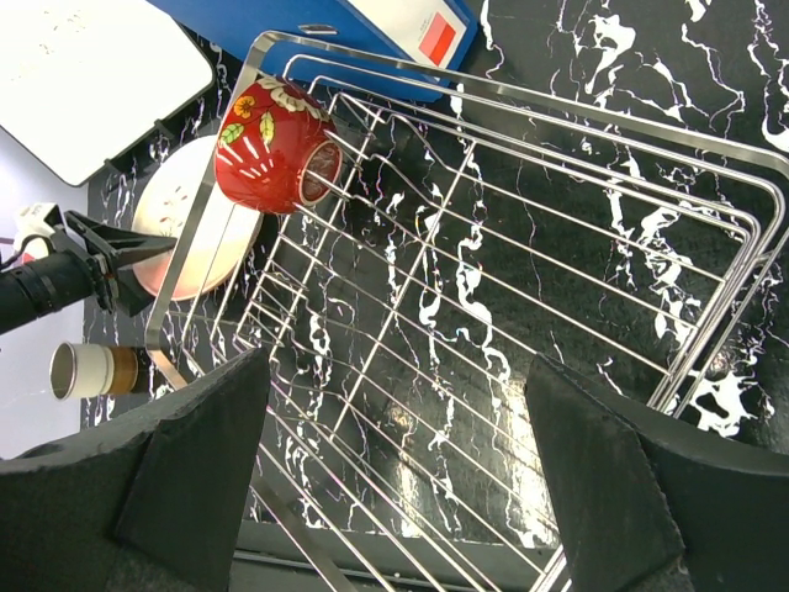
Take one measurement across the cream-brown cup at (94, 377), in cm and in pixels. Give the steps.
Physical span ~ 6.8 cm
Endpoints: (94, 344), (94, 396)
Apparent span = 396 - 344 = 52 px
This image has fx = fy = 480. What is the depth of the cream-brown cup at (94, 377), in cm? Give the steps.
Distance = focal length * physical span / apparent span = 480 * 6.8 / 52 = 62.8 cm
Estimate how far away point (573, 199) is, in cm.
34.4
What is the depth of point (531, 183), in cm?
36.4
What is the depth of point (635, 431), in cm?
8.4
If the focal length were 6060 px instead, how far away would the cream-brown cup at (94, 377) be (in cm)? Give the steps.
Distance = focal length * physical span / apparent span = 6060 * 6.8 / 52 = 792.5 cm
